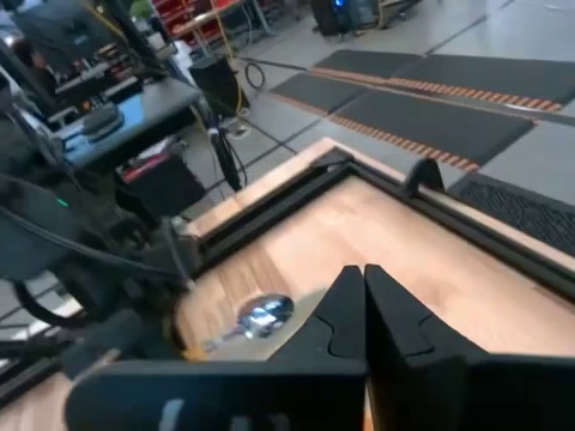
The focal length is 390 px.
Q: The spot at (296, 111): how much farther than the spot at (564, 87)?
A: About 1.32 meters
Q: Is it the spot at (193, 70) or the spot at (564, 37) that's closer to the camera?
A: The spot at (564, 37)
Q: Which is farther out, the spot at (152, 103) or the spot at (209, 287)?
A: The spot at (152, 103)
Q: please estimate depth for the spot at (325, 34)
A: About 4.94 meters
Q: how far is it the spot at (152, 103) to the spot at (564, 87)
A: About 2.18 meters
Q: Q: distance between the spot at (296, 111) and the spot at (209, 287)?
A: About 2.97 meters
